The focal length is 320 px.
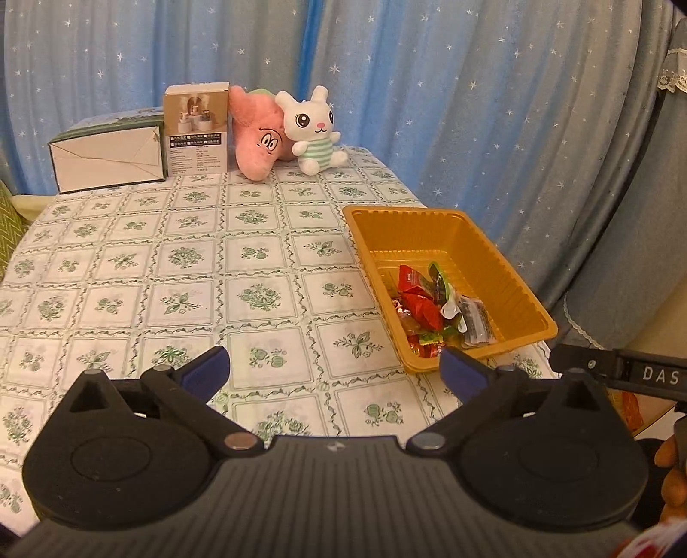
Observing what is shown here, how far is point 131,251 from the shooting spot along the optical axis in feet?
1.350

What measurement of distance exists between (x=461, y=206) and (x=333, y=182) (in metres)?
0.568

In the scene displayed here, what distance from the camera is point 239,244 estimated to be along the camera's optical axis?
0.458 metres

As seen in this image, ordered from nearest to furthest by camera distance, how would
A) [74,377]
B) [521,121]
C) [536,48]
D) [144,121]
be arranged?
[74,377] → [144,121] → [536,48] → [521,121]

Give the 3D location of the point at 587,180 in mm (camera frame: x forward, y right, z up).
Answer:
(846, 895, 324)

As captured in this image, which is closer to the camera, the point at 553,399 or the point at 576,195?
the point at 553,399

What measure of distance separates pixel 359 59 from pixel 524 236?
0.884 metres

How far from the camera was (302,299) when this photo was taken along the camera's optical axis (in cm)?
39.6

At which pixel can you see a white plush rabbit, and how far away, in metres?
[313, 128], 0.605 metres

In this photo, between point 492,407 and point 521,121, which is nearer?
point 492,407

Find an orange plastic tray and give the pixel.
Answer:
[519,274]

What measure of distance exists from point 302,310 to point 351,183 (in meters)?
0.372

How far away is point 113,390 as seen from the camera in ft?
0.228

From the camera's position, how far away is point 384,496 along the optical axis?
0.149ft

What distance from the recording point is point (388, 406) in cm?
29.9

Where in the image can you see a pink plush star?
(257, 137)

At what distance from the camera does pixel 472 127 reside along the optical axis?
0.838 meters

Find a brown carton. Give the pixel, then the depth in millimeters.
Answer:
[197, 128], 556 millimeters

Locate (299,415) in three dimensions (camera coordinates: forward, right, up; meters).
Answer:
(0.281, -0.034, -0.136)

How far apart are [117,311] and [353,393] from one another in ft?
0.978

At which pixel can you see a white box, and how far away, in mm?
[107,159], 504 mm

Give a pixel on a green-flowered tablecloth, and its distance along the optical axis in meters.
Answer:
(180,266), 0.408 meters

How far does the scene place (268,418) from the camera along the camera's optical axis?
0.274 meters
